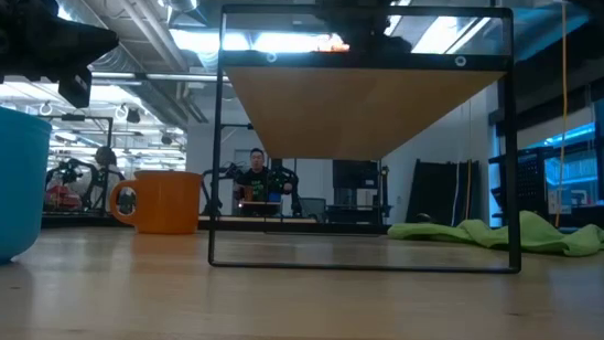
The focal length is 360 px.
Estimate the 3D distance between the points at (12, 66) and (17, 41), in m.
0.033
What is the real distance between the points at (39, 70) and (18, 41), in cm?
4.8
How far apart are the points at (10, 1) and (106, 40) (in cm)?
10.1
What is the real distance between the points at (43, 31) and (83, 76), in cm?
11.2
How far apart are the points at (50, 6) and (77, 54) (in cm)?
9.2
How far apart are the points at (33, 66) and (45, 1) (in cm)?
8.5
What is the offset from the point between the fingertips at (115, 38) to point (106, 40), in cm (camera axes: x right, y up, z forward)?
-0.5, -0.6, -0.9
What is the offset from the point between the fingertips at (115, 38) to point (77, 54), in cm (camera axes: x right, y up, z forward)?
-4.1, -1.8, 0.1
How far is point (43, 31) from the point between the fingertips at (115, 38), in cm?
6.7
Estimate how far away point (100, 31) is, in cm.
38.3
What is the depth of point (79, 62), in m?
0.392
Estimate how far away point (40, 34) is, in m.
0.363
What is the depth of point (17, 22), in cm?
35.0
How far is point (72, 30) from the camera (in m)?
0.376
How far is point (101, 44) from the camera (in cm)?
38.5
